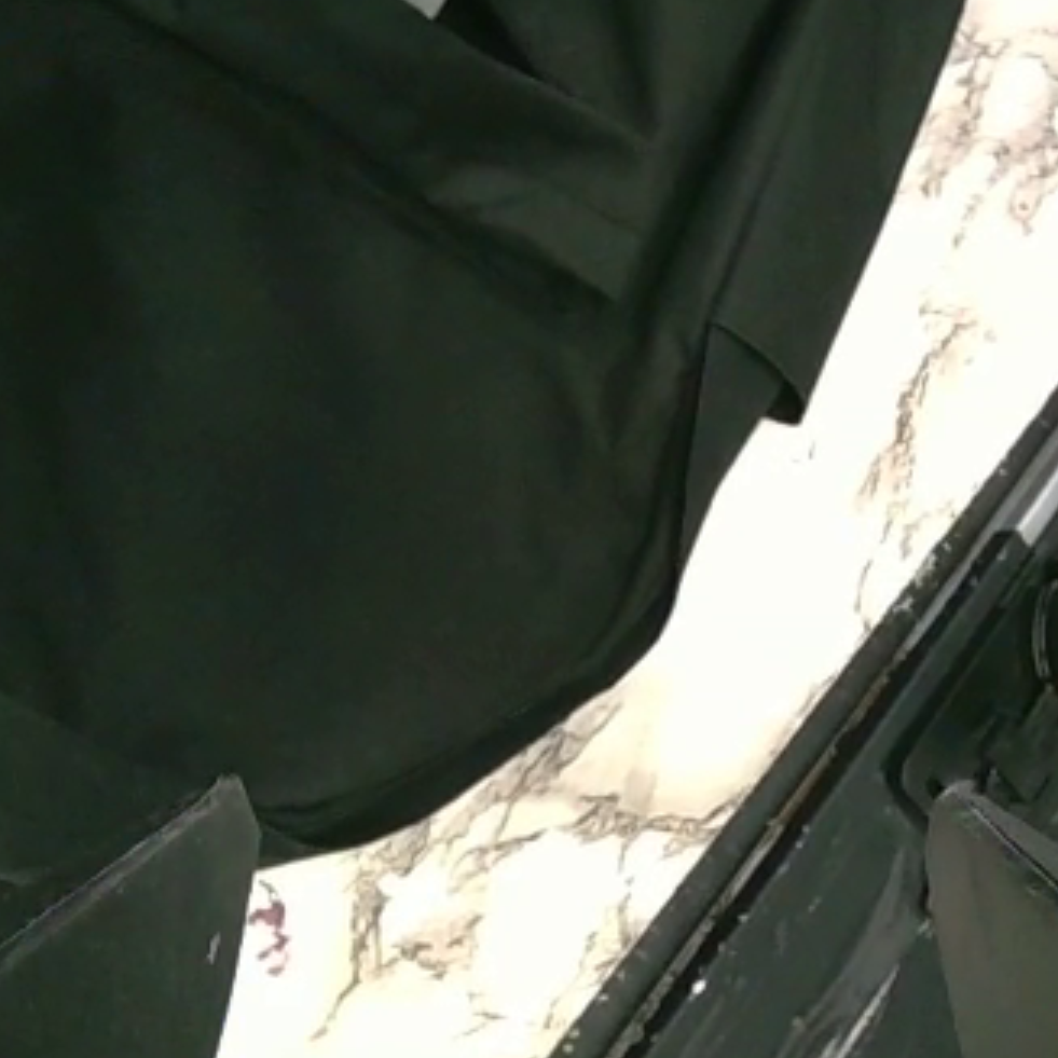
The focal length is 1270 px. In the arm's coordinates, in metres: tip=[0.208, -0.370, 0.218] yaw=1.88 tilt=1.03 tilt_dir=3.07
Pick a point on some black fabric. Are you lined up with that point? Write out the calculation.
Black fabric: pixel (163, 357)
Going straight down, the gripper lands at: (212, 770)
Gap right in the picture ≈ -0.016 m
Gap up in the picture ≈ 0.095 m
Picture right, in the arm's axes = (cos(yaw), sin(yaw)) = (cos(1.88), sin(1.88)) = (-0.304, 0.953)
Picture up, in the arm's axes = (-sin(yaw), cos(yaw)) = (-0.953, -0.304)
Move = gap right × picture right + gap up × picture up = -0.016 × (-0.304, 0.953) + 0.095 × (-0.953, -0.304) = (-0.086, -0.044) m
Target = tip + move = (0.208, -0.370) + (-0.086, -0.044) = (0.122, -0.414) m
Length of the move = √((-0.086)² + (-0.044)²) = 0.097 m
Lined up (within 0.02 m)? 0.097 ≥ 0.02, so no
